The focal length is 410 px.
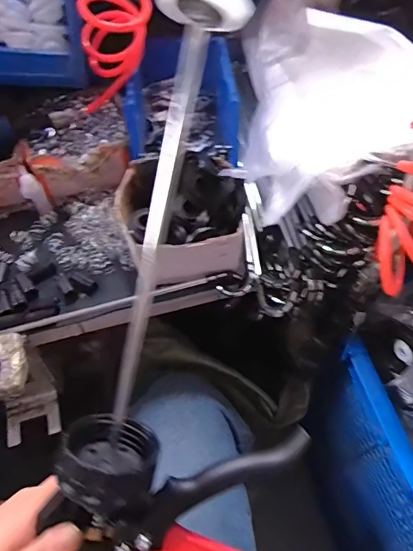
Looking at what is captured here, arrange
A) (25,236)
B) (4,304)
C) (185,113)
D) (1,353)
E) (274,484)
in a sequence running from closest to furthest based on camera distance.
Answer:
1. (185,113)
2. (1,353)
3. (4,304)
4. (25,236)
5. (274,484)

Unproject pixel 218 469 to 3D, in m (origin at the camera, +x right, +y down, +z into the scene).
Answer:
(0.010, 0.149, 0.312)

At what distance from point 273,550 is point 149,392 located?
0.462 m

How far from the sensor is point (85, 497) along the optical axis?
0.259 m

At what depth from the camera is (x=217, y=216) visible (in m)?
0.491

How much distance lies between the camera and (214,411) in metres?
0.534

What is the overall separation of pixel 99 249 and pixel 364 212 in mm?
316

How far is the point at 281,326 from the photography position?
0.672 m

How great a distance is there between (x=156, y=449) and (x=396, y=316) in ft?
1.138

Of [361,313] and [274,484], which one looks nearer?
[361,313]

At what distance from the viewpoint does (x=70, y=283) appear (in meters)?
0.500

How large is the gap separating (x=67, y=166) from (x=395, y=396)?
531mm

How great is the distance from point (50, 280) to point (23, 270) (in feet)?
0.112

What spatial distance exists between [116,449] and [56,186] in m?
0.383

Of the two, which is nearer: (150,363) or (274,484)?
(150,363)

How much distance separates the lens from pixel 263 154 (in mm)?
495

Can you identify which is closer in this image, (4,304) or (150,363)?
(4,304)

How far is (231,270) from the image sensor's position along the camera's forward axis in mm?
502

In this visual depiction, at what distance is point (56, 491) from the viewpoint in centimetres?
29.5

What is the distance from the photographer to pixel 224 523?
45.5 cm

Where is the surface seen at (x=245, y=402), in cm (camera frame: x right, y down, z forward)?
(6.0, 19.4, 61.7)

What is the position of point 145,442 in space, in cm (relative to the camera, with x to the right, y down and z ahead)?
(-4.3, 11.8, 28.9)

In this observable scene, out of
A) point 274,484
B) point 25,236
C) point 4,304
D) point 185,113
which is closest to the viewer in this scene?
point 185,113
